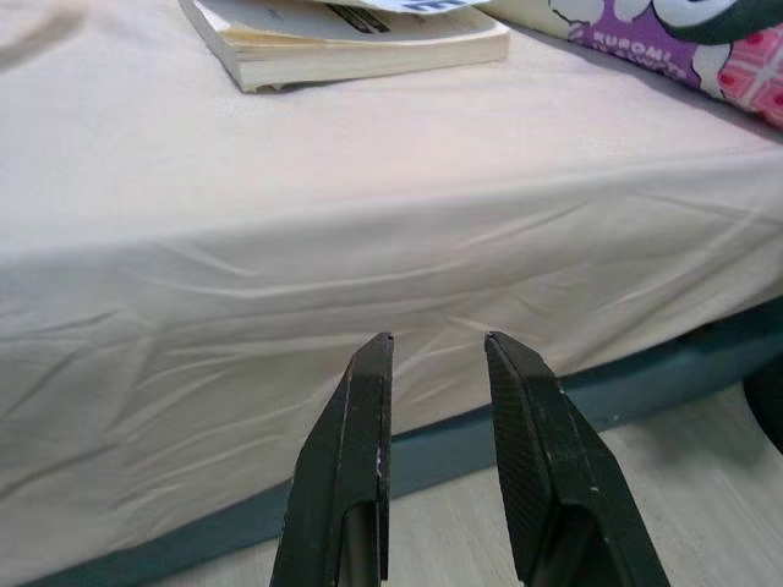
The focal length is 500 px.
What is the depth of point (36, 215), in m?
0.203
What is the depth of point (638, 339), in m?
0.404
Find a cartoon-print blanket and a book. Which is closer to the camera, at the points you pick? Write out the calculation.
Cartoon-print blanket: at (718, 45), depth ≈ 32.7 cm
Book: at (275, 43), depth ≈ 28.6 cm
Depths: 28.6 < 32.7
Closer to the camera: book
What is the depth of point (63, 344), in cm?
21.2
